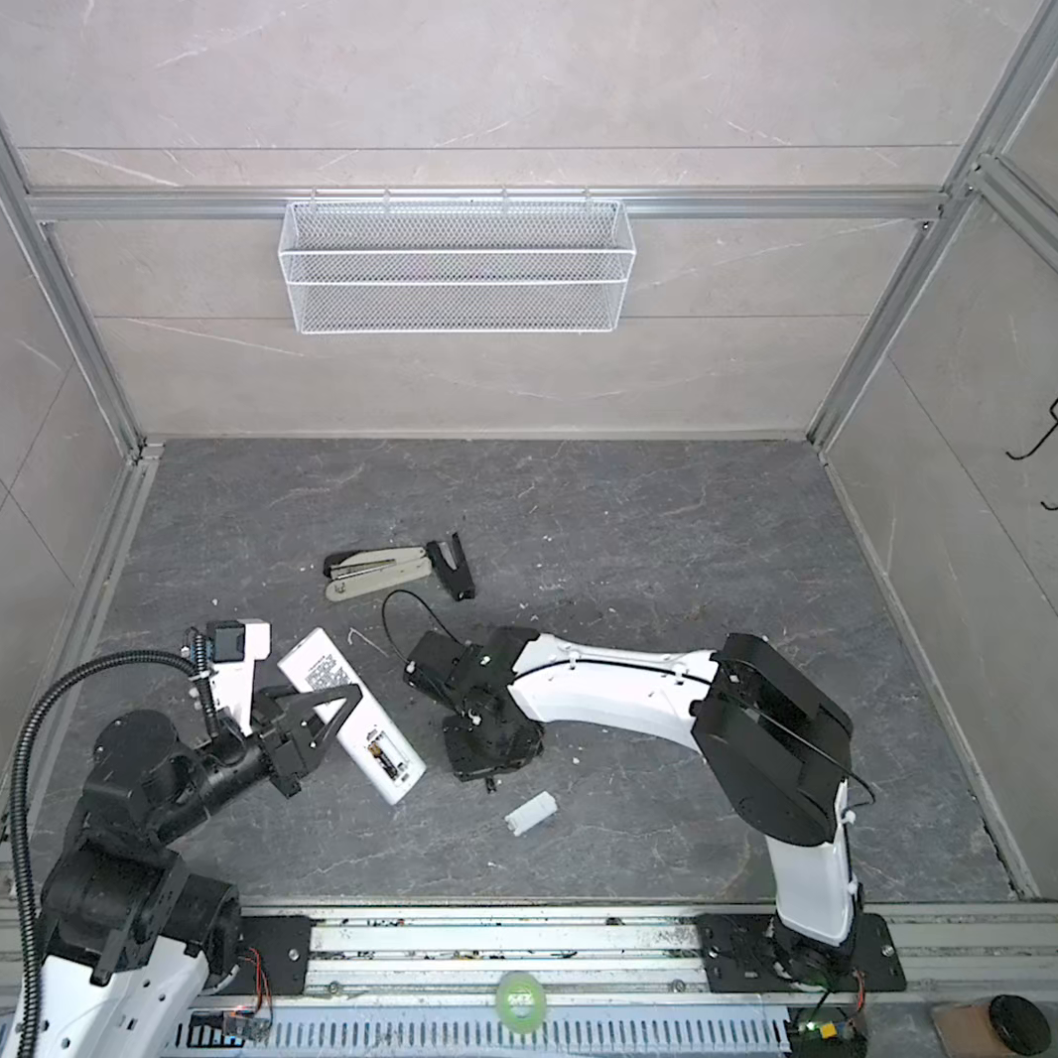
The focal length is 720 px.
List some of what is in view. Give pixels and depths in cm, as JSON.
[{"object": "white remote battery cover", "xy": [534, 811], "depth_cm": 84.7}, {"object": "grey black stapler", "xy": [352, 572], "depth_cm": 103.6}, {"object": "white wire mesh basket", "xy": [341, 276], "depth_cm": 89.8}]
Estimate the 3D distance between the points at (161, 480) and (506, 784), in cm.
72.1
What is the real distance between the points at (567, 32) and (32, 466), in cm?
85.9
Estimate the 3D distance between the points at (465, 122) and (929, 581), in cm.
88.1
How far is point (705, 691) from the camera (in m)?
0.511
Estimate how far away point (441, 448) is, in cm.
121.9
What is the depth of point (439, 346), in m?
1.123
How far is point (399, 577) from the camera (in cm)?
104.0
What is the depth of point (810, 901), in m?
0.608
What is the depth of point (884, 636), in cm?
100.0
